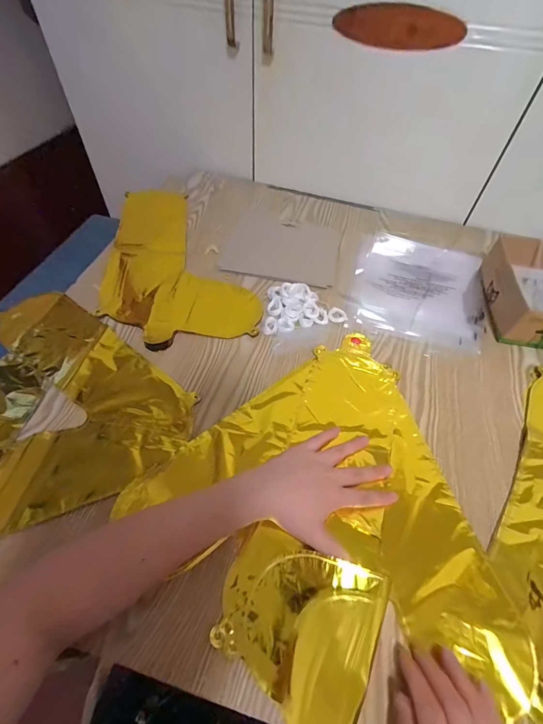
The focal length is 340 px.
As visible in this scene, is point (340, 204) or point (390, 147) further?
point (340, 204)

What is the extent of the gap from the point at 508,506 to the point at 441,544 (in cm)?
9.4

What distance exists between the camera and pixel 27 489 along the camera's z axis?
1.188ft

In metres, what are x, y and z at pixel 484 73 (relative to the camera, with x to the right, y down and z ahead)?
(0.333, -0.451, 0.534)

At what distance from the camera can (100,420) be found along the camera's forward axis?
0.41 meters

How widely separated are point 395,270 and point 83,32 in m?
0.96

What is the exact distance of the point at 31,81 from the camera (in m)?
0.78

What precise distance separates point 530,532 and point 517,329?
27.0 cm

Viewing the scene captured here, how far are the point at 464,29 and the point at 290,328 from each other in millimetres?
514

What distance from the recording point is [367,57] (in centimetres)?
56.1

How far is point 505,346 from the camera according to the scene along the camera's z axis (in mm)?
512

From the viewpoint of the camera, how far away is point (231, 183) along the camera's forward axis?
0.76m

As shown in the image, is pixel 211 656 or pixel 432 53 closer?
pixel 211 656

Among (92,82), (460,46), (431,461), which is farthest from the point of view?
(92,82)

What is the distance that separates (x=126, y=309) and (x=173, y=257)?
0.452ft

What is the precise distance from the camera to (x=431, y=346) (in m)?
0.51

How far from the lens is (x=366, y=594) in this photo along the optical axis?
0.31 metres

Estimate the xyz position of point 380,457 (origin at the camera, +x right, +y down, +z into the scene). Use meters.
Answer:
(0.128, 0.112, 0.402)

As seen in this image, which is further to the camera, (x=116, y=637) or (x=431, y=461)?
(x=431, y=461)

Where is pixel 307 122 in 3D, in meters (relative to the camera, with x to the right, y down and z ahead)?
(0.070, -0.471, 0.673)

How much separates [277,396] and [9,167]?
82.9cm

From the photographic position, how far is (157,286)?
552 mm

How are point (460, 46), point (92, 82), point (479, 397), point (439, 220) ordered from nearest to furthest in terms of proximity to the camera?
point (479, 397) → point (460, 46) → point (439, 220) → point (92, 82)
